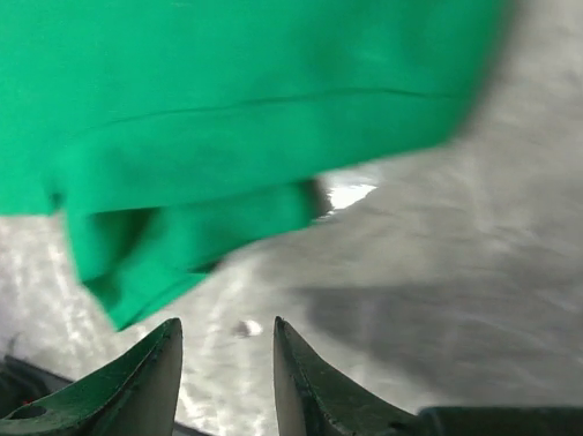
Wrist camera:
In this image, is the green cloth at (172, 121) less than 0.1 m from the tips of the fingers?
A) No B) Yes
B
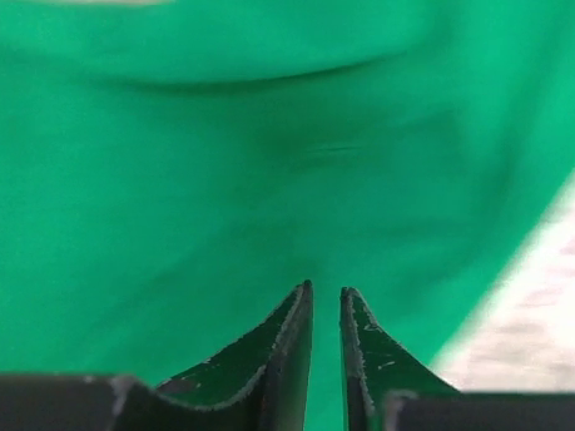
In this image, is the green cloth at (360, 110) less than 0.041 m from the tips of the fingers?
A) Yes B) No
B
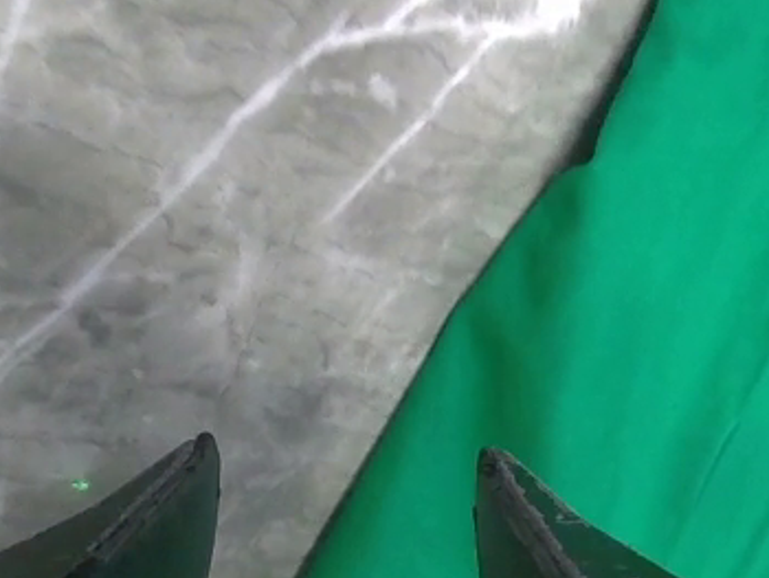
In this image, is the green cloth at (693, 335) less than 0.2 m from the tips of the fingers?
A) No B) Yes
B
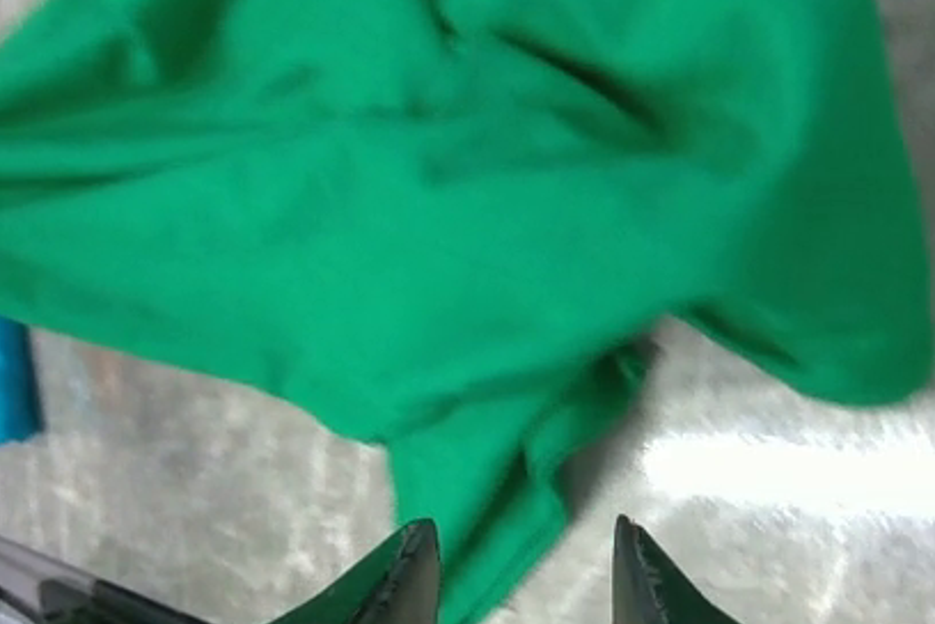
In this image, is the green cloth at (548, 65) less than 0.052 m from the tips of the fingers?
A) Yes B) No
B
